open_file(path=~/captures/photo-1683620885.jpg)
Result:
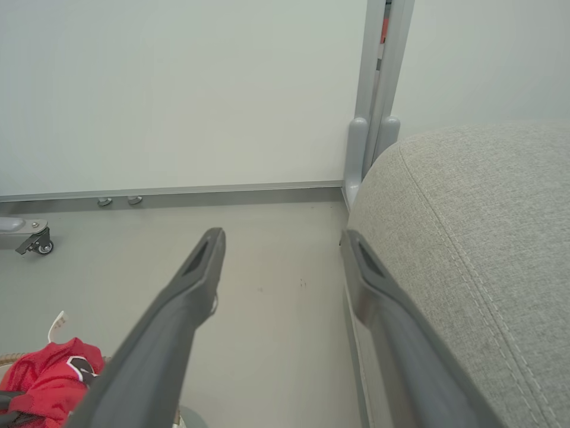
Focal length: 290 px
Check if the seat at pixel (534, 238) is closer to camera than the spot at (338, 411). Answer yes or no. yes
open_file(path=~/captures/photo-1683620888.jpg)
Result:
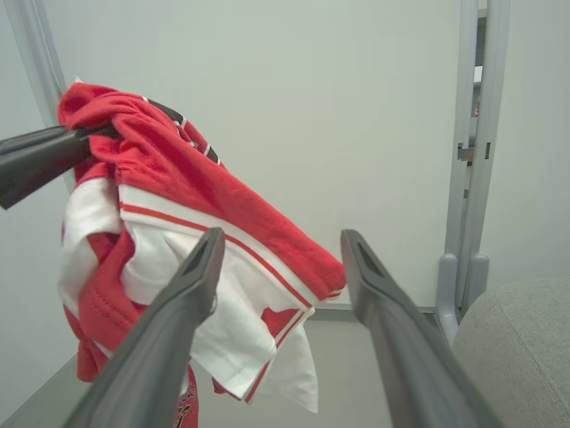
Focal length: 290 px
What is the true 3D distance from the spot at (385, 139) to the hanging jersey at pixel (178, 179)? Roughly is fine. 21 in
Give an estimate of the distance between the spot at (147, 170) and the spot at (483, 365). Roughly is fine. 17 in
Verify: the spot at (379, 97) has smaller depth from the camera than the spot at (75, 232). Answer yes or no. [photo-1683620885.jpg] yes
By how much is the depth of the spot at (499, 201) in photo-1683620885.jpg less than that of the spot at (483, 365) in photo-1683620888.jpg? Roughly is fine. 5 in
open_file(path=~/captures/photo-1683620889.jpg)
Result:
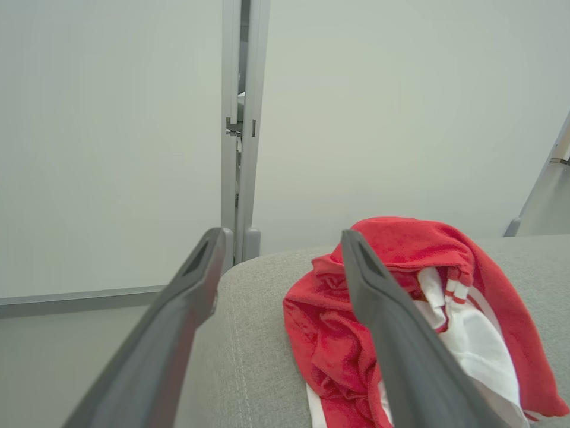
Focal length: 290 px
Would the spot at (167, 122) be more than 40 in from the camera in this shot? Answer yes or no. no
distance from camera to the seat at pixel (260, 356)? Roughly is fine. 11 in
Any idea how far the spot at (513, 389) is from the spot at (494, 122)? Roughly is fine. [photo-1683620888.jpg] 19 in
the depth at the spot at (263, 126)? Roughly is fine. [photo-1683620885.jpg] 23 in
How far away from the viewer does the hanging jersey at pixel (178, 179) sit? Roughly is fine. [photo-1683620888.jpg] 6 in
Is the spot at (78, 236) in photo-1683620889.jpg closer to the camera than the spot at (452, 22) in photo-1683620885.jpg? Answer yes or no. no
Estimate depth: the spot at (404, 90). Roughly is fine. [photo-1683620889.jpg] 25 in
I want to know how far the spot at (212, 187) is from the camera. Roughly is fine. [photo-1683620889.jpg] 24 in
